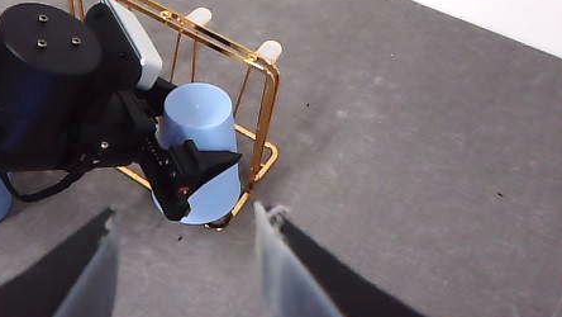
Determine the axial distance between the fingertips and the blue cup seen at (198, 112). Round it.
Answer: 30 cm from the fingertips.
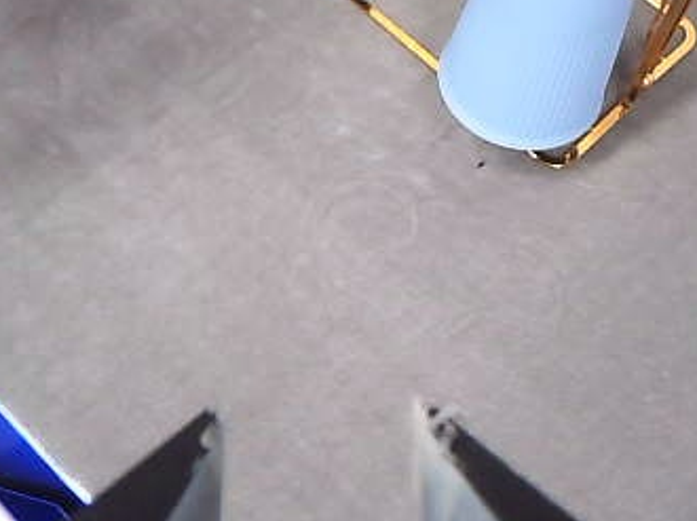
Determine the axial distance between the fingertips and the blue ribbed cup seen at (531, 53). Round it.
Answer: 31 cm from the fingertips.
